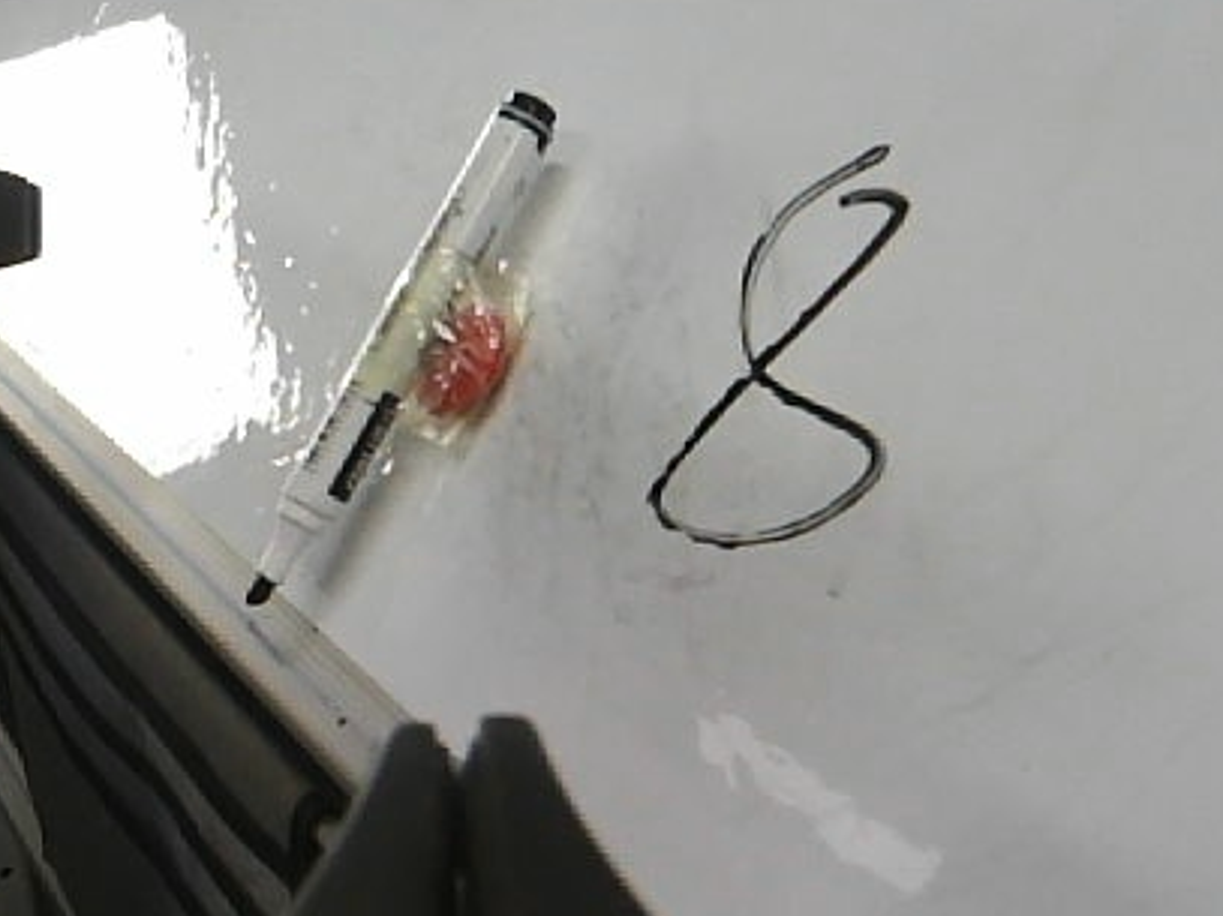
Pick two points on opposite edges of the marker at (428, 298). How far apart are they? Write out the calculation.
Real size ≈ 14.9 cm
Endpoints: (254, 605), (540, 101)
Size in the image = √((540 − 254)² + (605 − 101)²) = 579 px
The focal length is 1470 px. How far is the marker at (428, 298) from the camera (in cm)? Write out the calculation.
Depth = focal length × real size / size in the image = 1470 × 14.9 / 579 = 37.8 cm
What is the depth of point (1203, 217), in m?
0.248
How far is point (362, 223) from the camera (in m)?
0.429
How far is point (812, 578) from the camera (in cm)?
27.1
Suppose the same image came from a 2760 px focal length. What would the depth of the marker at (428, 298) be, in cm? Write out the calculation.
Depth = focal length × real size / size in the image = 2760 × 14.9 / 579 = 71.0 cm
